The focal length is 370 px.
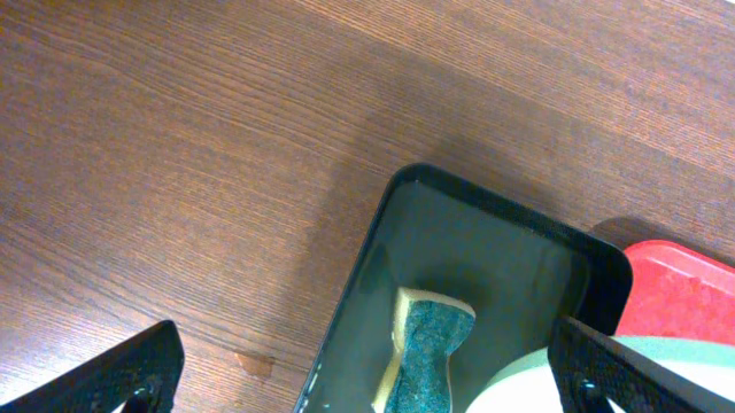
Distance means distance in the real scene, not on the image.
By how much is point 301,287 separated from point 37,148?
22.7cm

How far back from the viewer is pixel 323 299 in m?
0.289

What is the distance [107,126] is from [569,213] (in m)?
0.373

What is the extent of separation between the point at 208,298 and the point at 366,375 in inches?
5.30

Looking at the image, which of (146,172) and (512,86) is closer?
(146,172)

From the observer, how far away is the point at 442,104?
303 mm

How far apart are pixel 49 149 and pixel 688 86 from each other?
1.717ft

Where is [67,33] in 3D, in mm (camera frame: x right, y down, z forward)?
(-234, -135, 286)

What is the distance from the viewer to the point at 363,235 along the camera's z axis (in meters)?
0.293

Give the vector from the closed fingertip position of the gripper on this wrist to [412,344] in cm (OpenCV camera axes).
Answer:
(3.2, 6.2, 16.5)

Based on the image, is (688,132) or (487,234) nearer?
(487,234)

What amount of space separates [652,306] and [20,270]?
0.497m

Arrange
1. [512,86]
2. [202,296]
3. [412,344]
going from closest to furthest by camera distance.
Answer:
[412,344] → [202,296] → [512,86]

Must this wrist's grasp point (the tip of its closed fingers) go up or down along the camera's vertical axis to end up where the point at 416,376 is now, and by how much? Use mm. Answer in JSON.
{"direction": "down", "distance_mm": 85}

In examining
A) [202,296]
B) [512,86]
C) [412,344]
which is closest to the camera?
[412,344]

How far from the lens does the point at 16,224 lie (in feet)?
0.908

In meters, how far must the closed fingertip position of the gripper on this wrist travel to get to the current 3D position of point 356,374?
0.211

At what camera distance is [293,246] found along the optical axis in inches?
11.39

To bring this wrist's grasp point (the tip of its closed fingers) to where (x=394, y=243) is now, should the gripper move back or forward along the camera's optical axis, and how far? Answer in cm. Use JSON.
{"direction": "forward", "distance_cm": 19.5}

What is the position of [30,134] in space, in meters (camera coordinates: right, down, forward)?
(-0.257, -0.055, 0.280)

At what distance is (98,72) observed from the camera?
28.6cm

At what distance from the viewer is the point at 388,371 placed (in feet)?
0.898

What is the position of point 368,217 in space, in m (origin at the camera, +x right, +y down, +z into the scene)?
(-0.001, 0.008, 0.294)

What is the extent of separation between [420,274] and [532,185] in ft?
0.387

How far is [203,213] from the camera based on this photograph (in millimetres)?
286

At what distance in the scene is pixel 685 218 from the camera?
0.312 m
